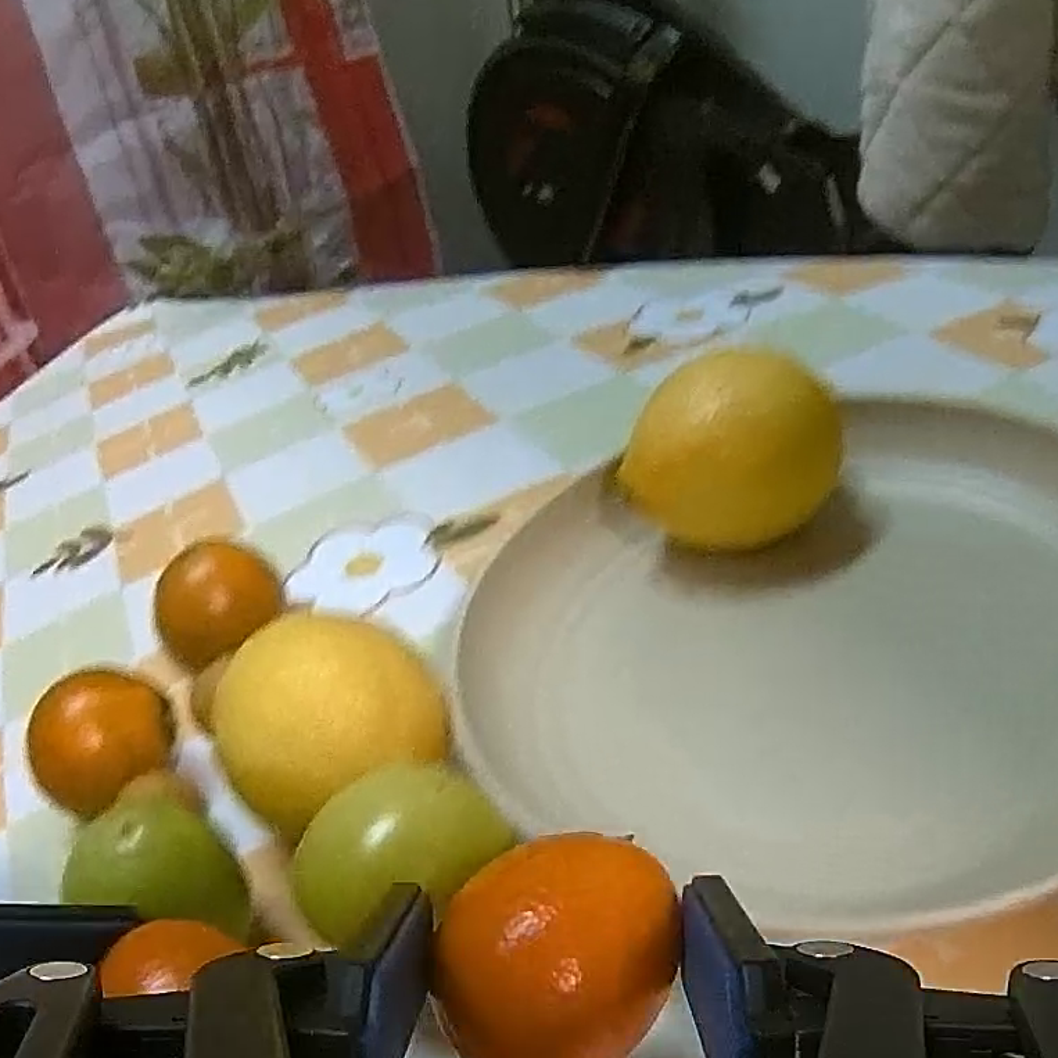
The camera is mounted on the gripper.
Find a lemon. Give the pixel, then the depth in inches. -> (732,447), 11in
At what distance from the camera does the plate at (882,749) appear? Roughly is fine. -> ~9in.
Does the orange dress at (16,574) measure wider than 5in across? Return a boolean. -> The camera can't see the orange dress from here.
